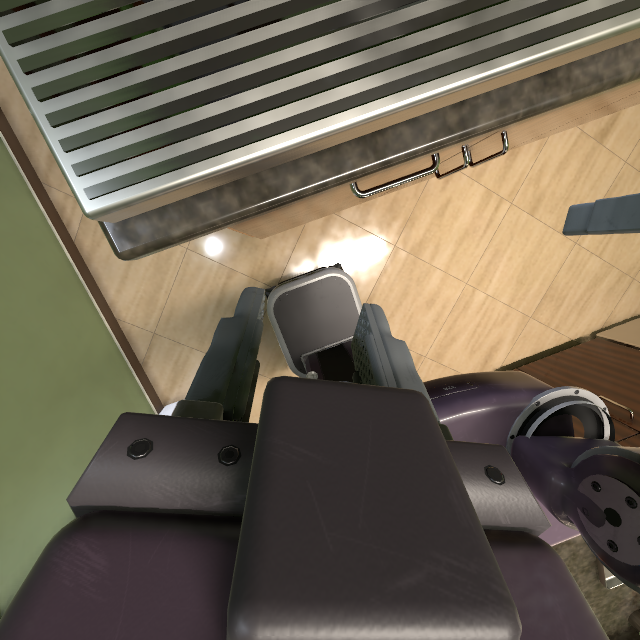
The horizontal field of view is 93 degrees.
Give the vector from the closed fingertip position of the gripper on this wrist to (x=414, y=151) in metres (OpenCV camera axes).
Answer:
(0.087, -0.146, 0.105)

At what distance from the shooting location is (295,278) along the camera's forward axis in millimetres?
1344

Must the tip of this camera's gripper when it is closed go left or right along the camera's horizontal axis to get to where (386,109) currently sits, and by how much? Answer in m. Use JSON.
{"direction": "right", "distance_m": 0.039}

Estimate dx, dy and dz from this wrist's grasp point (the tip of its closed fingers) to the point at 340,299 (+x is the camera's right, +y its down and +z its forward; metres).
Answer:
(0.093, -0.087, 1.146)

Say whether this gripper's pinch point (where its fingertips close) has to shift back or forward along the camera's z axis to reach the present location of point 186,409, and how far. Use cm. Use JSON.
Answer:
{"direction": "back", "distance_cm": 7.7}

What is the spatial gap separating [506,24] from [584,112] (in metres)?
0.957

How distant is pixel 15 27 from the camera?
0.424ft

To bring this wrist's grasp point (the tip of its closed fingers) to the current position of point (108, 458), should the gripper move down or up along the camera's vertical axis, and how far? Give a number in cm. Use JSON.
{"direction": "down", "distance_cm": 2.8}

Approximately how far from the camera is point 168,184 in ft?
0.497

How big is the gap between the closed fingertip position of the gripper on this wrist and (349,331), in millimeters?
1192

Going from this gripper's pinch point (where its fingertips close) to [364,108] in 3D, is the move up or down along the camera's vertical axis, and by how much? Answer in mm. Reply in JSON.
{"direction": "up", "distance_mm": 106}

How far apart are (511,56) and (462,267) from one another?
1581 mm

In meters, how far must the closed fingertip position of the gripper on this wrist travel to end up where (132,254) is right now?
0.192

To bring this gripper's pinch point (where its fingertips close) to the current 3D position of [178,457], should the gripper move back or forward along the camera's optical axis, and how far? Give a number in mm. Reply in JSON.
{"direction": "back", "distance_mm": 97}

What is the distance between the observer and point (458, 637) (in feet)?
0.100

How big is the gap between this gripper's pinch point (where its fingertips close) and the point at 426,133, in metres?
0.212

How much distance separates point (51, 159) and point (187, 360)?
1.030 meters

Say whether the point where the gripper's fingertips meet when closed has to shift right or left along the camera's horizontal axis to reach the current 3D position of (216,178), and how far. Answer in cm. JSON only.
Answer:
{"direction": "left", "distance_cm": 4.9}

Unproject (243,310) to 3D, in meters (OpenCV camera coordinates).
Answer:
(-0.032, -0.004, 0.128)

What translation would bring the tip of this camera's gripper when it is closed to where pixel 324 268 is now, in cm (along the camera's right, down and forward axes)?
(2.5, -22.8, 118.8)
